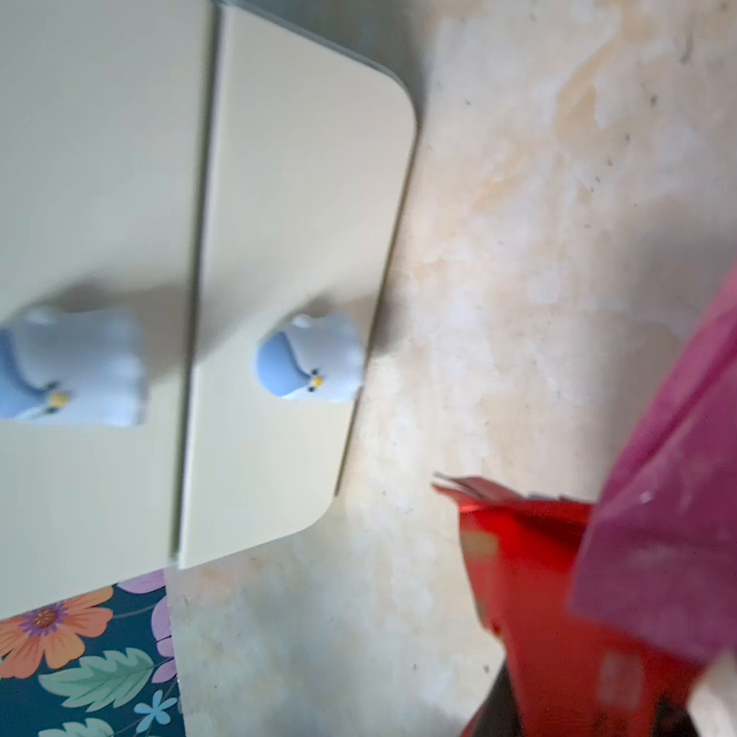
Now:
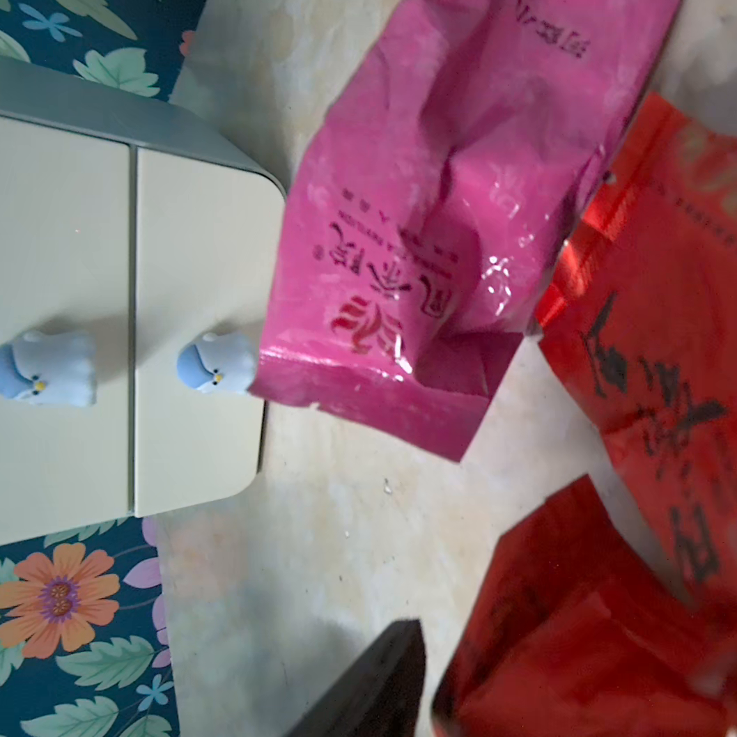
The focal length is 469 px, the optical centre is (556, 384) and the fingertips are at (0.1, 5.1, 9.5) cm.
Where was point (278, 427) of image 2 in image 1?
[372, 442]
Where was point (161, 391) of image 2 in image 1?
[229, 398]
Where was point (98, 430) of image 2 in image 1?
[138, 457]
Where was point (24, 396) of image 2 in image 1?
[32, 415]
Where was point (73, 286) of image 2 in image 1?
[109, 235]
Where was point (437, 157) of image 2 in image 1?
out of view
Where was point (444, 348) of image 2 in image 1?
out of view
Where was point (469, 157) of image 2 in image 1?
out of view
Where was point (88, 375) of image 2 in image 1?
[134, 381]
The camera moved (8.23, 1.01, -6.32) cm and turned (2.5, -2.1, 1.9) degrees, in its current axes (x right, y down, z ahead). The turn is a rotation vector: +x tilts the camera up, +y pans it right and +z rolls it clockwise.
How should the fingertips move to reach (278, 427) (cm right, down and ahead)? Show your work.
Same point in image 1: (372, 442)
Lens distortion: small
Corrected for the turn = (372, 442) rotated by (-2.5, 2.1, -1.9) degrees = (393, 468)
Parallax in x = 393 − 278 = 115 px
Pixels from centre = 393 − 556 = -163 px
Depth = (focal length × move right − pixels from centre × move ahead) ÷ parallax = (469 × 8.23 − (-163) × (-6.32)) ÷ 115 = (3859.87 − 1030.16) ÷ 115 = 2829.71 ÷ 115 = 24.6 cm
Right of the camera ≈ -14.6 cm
Down from the camera ≈ 2.1 cm
Offset = (right, down, depth) − fingertips = (-14.6, 2.1, 24.6) − (0.1, 5.1, 9.5) = (-14.7, -3.0, 15.1) cm
Would closing now pinch that exact spot? no
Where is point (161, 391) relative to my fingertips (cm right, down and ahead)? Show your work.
Same point in image 1: (229, 398)
Lens distortion: small
Corrected for the turn = (229, 398) rotated by (-2.5, 2.1, -1.9) degrees = (254, 428)
Parallax in x = 254 − 161 = 93 px
Pixels from centre = 254 − 556 = -302 px
Depth = (focal length × move right − pixels from centre × move ahead) ÷ parallax = (469 × 8.23 − (-302) × (-6.32)) ÷ 93 = (3859.87 − 1908.64) ÷ 93 = 1951.23 ÷ 93 = 21.0 cm
Right of the camera = (x − centre x) × depth ÷ focal length = (161 − 556) × 21.0 ÷ 469 = -17.7 cm
Down from the camera = (y − centre y) × depth ÷ focal length = (391 − 384) × 21.0 ÷ 469 = 0.3 cm
Offset = (right, down, depth) − fingertips = (-17.7, 0.3, 21.0) − (0.1, 5.1, 9.5) = (-17.8, -4.8, 11.5) cm
Would closing now pinch that exact spot? no
